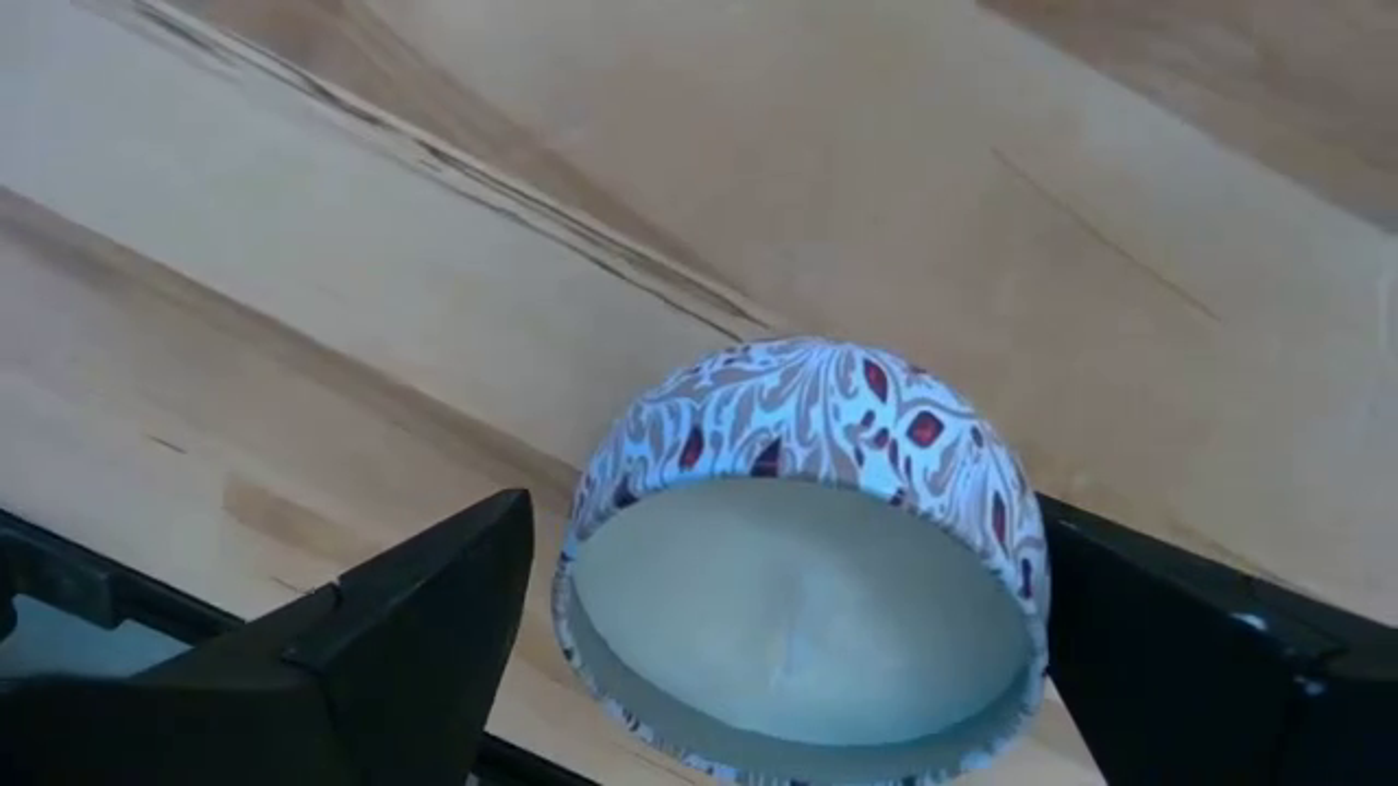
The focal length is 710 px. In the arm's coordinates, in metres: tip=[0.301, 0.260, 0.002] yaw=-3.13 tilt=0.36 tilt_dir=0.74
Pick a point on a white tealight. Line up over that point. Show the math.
White tealight: pixel (789, 601)
Going straight down, the gripper lands at: (781, 517)
Offset right in the image ≈ 0.004 m
Offset up in the image ≈ 0.001 m
Image right, in the arm's axes = (cos(yaw), sin(yaw)) = (cos(-3.13), sin(-3.13)) = (-1.000, -0.012)
Image up, in the arm's axes = (-sin(yaw), cos(yaw)) = (0.012, -1.000)
Move = offset right × image right + offset up × image up = 0.004 × (-1.000, -0.012) + 0.001 × (0.012, -1.000) = (-0.004, -0.001) m
Target = tip + move = (0.301, 0.260) + (-0.004, -0.001) = (0.297, 0.259) m
Length of the move = √((-0.004)² + (-0.001)²) = 0.004 m
Lined up before the move (within 0.02 m)? 0.004 < 0.02, so yes
